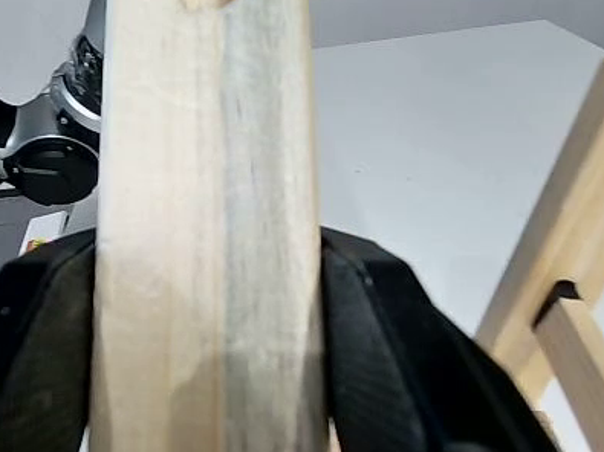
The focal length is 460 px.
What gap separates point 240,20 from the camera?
0.09 metres

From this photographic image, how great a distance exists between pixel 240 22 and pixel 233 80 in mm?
12

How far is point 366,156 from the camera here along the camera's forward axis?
22.48 inches

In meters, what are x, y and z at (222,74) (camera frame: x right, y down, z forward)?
(-0.015, -0.029, 0.085)

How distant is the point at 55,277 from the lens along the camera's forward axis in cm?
6.6

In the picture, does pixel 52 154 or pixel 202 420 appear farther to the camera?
pixel 52 154

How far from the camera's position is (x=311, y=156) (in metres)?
0.09

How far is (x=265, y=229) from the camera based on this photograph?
0.265ft

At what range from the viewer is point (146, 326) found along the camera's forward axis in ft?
0.25

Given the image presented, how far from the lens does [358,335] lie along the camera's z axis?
71mm

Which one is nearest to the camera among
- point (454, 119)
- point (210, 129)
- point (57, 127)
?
point (210, 129)

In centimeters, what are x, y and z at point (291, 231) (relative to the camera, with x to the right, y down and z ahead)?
(-0.2, 0.1, 8.1)

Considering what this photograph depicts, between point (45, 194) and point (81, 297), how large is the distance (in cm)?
32.9

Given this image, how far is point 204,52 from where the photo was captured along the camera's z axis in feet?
0.28

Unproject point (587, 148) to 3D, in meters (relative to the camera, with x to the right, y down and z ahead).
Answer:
(0.100, -0.028, 0.184)

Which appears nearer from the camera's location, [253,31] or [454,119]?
[253,31]

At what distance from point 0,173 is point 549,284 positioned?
367mm

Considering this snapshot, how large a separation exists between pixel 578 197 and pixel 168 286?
167 mm

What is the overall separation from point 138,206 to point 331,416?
49 mm

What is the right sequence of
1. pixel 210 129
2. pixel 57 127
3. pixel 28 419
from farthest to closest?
pixel 57 127, pixel 210 129, pixel 28 419

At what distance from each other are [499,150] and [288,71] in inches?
21.18

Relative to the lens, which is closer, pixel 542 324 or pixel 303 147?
pixel 303 147

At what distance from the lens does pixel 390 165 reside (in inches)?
21.76
